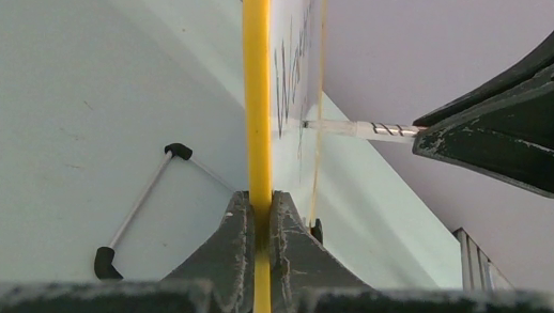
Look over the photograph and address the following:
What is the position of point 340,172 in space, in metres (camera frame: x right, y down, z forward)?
(0.085, 0.021, 0.620)

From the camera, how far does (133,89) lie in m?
0.41

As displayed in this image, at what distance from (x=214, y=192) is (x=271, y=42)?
0.29 metres

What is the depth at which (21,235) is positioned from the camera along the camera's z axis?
254mm

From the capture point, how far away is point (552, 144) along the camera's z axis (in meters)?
0.25

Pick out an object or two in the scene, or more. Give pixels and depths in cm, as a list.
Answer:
- marker (360, 129): 27.0 cm

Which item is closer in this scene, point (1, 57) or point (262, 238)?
point (262, 238)

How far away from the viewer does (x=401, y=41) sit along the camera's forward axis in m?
0.76

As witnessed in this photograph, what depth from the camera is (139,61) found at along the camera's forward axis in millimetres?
443

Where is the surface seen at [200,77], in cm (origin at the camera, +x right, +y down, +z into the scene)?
(-8.5, -8.8, 50.8)

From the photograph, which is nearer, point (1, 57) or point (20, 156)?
point (20, 156)

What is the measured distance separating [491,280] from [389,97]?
0.35 meters

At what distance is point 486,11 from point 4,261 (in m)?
0.72

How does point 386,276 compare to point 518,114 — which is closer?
point 518,114

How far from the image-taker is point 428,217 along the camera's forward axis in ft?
2.49

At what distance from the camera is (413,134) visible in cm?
26.6

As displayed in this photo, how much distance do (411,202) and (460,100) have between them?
0.51m

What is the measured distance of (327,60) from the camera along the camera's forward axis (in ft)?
2.66
